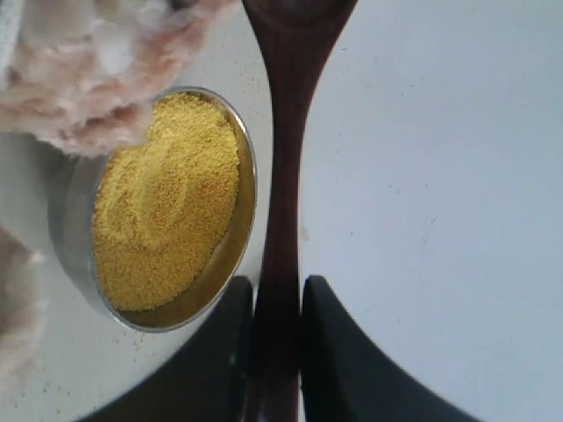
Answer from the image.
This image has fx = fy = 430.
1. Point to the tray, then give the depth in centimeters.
I can't spot any tray.
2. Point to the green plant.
I don't see a green plant.
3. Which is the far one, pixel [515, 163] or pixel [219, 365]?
Pixel [515, 163], I'd say.
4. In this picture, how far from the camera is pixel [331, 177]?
50.8 cm.
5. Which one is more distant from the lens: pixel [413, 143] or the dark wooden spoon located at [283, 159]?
pixel [413, 143]
